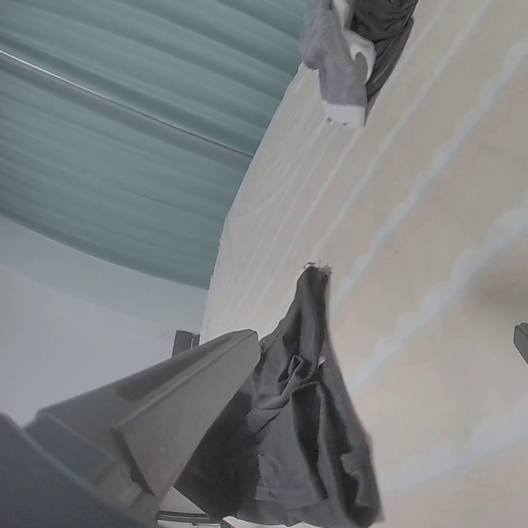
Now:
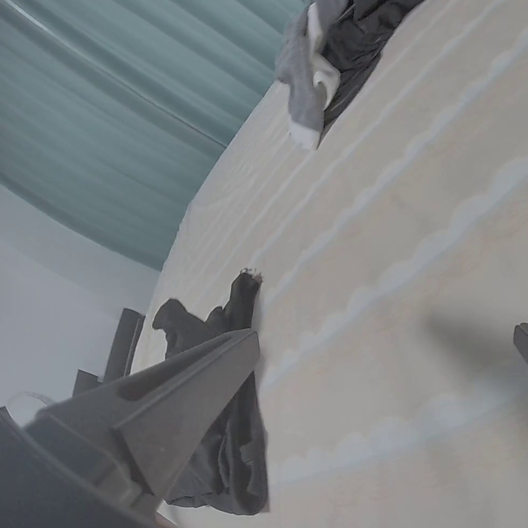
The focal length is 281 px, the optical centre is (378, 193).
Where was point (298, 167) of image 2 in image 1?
[346, 148]
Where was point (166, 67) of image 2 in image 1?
[181, 87]
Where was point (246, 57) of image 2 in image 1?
[259, 63]
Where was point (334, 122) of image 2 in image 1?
[379, 94]
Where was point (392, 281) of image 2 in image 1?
[506, 233]
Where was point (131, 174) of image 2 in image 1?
[165, 198]
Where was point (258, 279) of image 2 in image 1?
[326, 271]
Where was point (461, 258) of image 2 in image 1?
out of view
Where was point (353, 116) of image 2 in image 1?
[399, 82]
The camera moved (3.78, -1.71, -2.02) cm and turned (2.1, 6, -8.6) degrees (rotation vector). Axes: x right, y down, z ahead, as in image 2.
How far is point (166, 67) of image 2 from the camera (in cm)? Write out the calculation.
Match in image 1: (181, 87)
Lens distortion: too large to triangulate
Estimated depth ≈ 128.6 cm
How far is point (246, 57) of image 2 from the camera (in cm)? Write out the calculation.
Match in image 1: (259, 63)
Lens distortion: too large to triangulate
Estimated depth ≈ 139.3 cm
